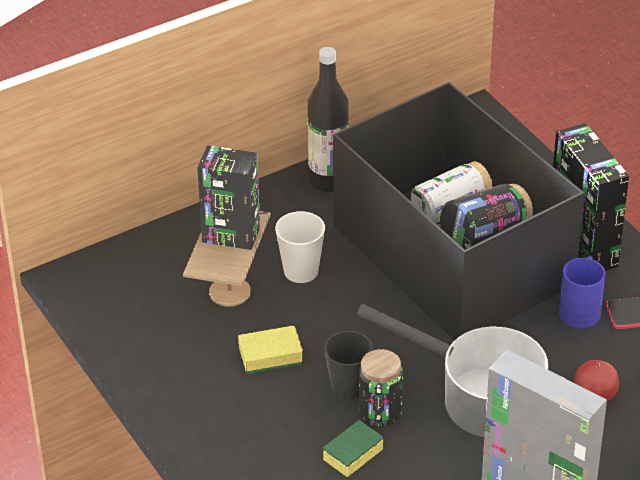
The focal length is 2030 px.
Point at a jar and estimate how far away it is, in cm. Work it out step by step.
Pixel: (380, 388)
Edges: (381, 349), (381, 426)
Apparent span = 426 - 349 = 77 px
Actual span ≈ 13.3 cm
Distance = focal length * actual span / apparent span = 2030 * 13.3 / 77 = 350.6 cm
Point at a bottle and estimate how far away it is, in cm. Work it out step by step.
Pixel: (325, 121)
Edges: (308, 119), (348, 119)
Apparent span = 348 - 308 = 40 px
Actual span ≈ 7.3 cm
Distance = focal length * actual span / apparent span = 2030 * 7.3 / 40 = 370.5 cm
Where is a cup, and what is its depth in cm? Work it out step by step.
Pixel: (346, 362)
Edges: (334, 394), (353, 331)
Apparent span = sqrt((353 - 334)^2 + (394 - 331)^2) = 66 px
Actual span ≈ 11.2 cm
Distance = focal length * actual span / apparent span = 2030 * 11.2 / 66 = 344.5 cm
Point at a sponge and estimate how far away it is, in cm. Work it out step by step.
Pixel: (353, 448)
Edges: (331, 465), (374, 431)
Apparent span = sqrt((374 - 331)^2 + (465 - 431)^2) = 55 px
Actual span ≈ 9.2 cm
Distance = focal length * actual span / apparent span = 2030 * 9.2 / 55 = 339.6 cm
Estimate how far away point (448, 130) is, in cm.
378.7
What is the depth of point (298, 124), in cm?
383.6
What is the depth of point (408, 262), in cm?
356.7
